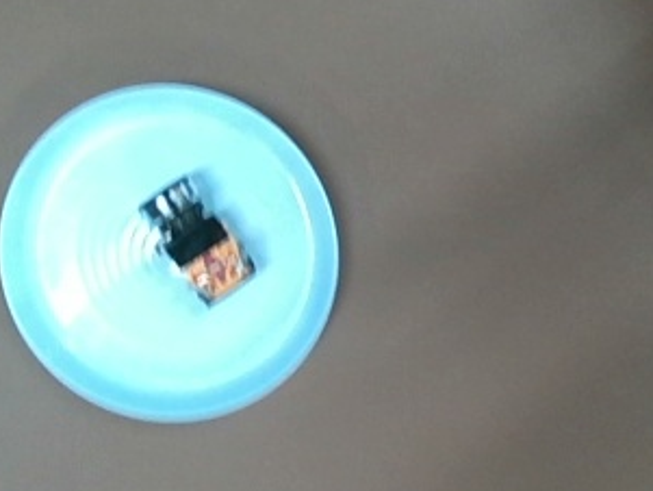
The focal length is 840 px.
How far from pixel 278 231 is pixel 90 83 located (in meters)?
0.13

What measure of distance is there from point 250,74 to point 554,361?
249 millimetres

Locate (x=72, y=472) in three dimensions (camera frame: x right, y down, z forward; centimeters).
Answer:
(-14.8, 13.4, 50.2)

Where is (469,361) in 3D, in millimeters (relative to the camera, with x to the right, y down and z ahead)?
(88, 71, 505)

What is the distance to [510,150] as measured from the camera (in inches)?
19.58

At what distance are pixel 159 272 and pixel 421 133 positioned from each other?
172 mm

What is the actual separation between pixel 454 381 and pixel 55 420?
9.29 inches

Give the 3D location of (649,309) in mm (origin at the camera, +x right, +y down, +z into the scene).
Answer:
(202, 40, 506)

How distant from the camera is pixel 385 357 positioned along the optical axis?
0.50m

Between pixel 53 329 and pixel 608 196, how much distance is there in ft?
1.09

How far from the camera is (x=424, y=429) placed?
0.51 meters

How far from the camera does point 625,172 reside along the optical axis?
1.642ft

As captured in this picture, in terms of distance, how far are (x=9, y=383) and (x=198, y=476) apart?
12.1 cm

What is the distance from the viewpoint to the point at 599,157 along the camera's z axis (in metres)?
0.50

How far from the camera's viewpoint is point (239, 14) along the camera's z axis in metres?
0.49

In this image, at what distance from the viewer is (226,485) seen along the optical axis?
1.658 ft

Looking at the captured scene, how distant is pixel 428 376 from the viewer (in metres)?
0.51

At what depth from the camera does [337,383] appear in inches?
19.83
